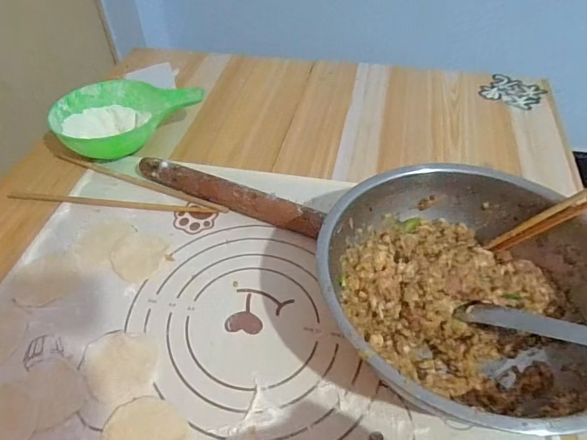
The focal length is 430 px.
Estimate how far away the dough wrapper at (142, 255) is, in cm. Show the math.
Opposite edges: (118, 276), (161, 238)
Physical size ~ 6.1 cm
Apparent size = sqrt((161 - 118)**2 + (276 - 238)**2) = 57 px
Depth = focal length * physical size / apparent size = 430 * 6.1 / 57 = 46.0 cm
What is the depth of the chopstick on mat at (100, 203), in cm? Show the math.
Opposite edges: (9, 195), (219, 212)
Physical size ~ 25.4 cm
Apparent size = sqrt((219 - 9)**2 + (212 - 195)**2) = 211 px
Depth = focal length * physical size / apparent size = 430 * 25.4 / 211 = 51.8 cm
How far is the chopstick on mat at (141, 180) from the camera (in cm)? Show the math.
Opposite edges: (59, 154), (223, 211)
Physical size ~ 21.9 cm
Apparent size = sqrt((223 - 59)**2 + (211 - 154)**2) = 174 px
Depth = focal length * physical size / apparent size = 430 * 21.9 / 174 = 54.1 cm
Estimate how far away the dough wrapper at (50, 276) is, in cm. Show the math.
Opposite edges: (12, 298), (77, 264)
Physical size ~ 7.6 cm
Apparent size = sqrt((77 - 12)**2 + (298 - 264)**2) = 73 px
Depth = focal length * physical size / apparent size = 430 * 7.6 / 73 = 44.8 cm
